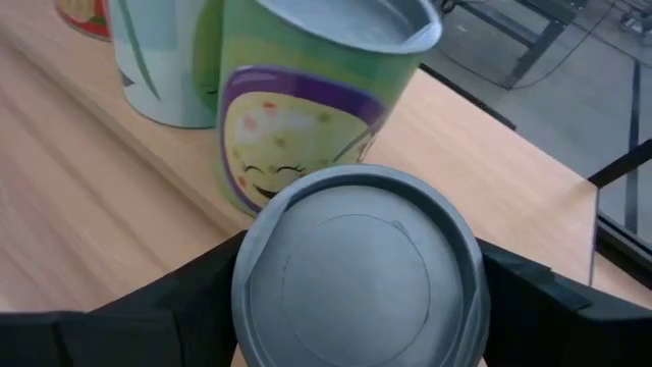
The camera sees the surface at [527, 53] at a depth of 2.43 m.
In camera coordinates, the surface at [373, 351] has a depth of 0.08 m.
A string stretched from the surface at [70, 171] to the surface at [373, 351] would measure 0.19 m.
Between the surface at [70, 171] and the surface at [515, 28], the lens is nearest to the surface at [70, 171].
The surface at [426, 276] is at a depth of 0.08 m.
